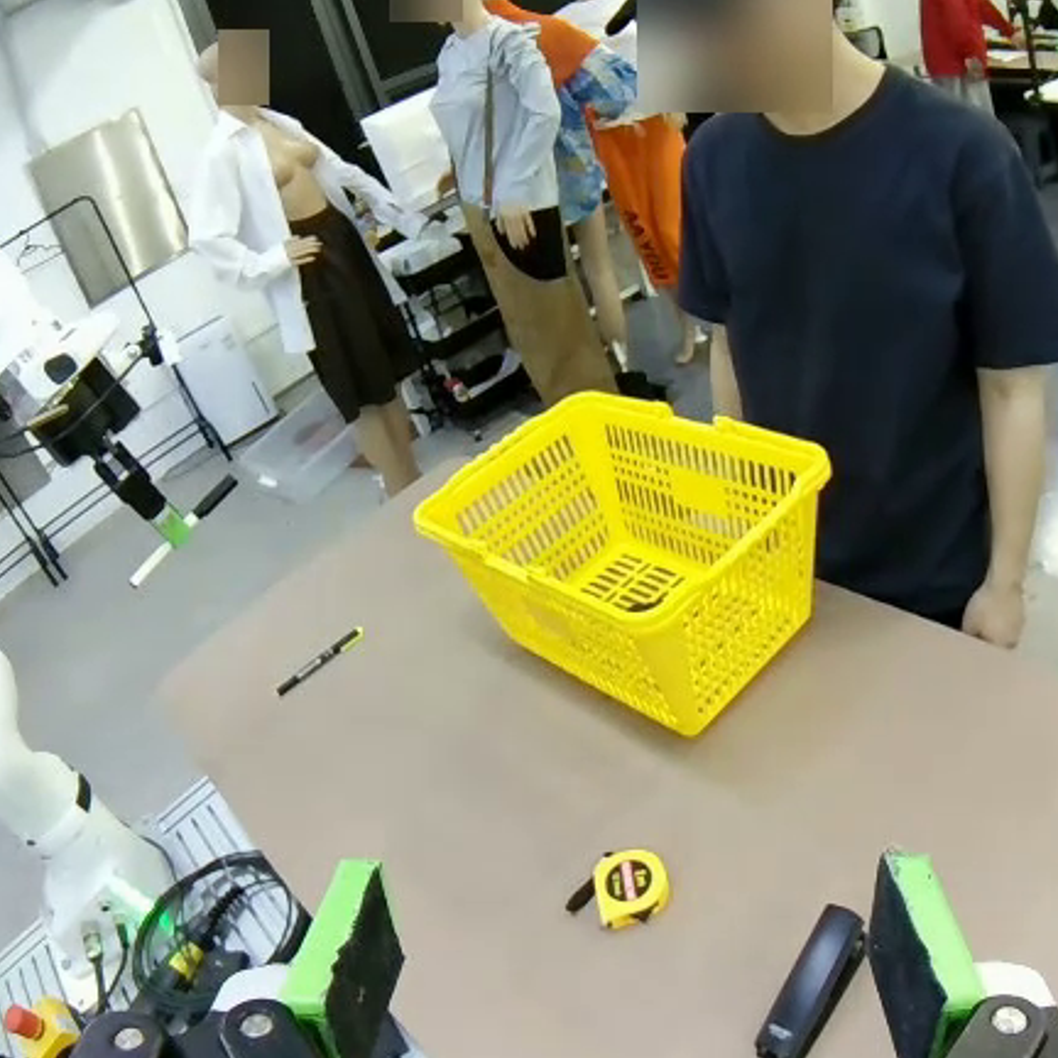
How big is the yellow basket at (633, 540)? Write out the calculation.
True span ≈ 36.7 cm
Edges: (491, 450), (803, 620)
Span in the image = sqrt((803 - 491)^2 + (620 - 450)^2) = 355 px
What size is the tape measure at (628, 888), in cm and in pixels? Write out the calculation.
True span ≈ 6.9 cm
Edges: (602, 922), (655, 855)
Span in the image = sqrt((655 - 602)^2 + (922 - 855)^2) = 85 px
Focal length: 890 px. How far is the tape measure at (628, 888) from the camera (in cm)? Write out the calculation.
Depth = focal length * true span / span in the image = 890 * 6.9 / 85 = 72.2 cm
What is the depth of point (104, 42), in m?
3.124
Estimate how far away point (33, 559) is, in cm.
380.9
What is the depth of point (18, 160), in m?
3.081
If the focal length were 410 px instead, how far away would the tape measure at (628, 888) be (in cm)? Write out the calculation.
Depth = focal length * true span / span in the image = 410 * 6.9 / 85 = 33.3 cm
